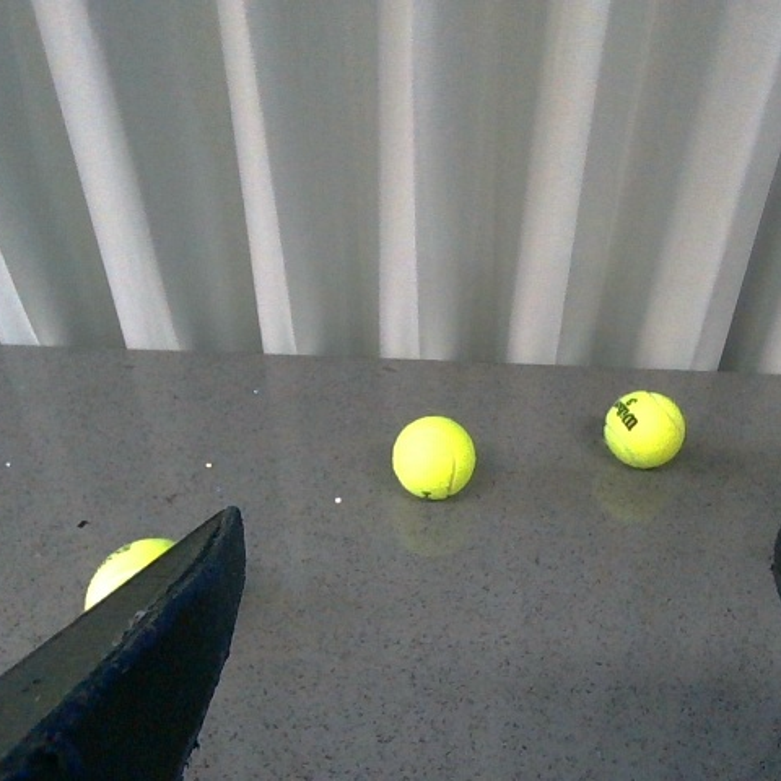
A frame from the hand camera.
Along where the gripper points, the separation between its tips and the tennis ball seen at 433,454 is 34.1 cm.
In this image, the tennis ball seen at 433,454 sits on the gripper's left.
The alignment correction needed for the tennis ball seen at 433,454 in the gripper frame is 1.7 cm to the left and 22.1 cm down.
